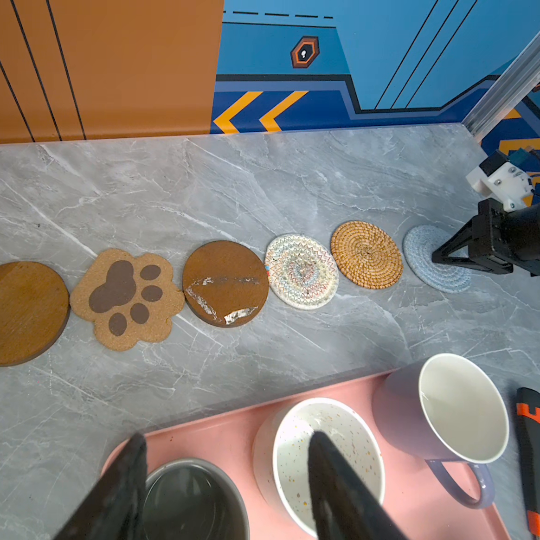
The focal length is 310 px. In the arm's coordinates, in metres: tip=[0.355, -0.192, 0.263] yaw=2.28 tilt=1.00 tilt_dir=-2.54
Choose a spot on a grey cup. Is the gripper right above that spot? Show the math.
Grey cup: pixel (196, 506)
Where the gripper would land: (191, 460)
Gap right in the picture ~ 0.015 m
Gap up in the picture ~ -0.032 m
Picture right, in the arm's axes = (cos(yaw), sin(yaw)) = (cos(2.28), sin(2.28)) = (-0.651, 0.759)
Picture up, in the arm's axes = (-sin(yaw), cos(yaw)) = (-0.759, -0.651)
Move = gap right * picture right + gap up * picture up = 0.015 * (-0.651, 0.759) + (-0.032) * (-0.759, -0.651) = (0.015, 0.032) m
Target = tip + move = (0.355, -0.192) + (0.015, 0.032) = (0.370, -0.160) m
Length of the move = sqrt(0.015**2 + 0.032**2) = 0.035 m
Lined up (within 0.02 m)? 0.035 >= 0.02, so no
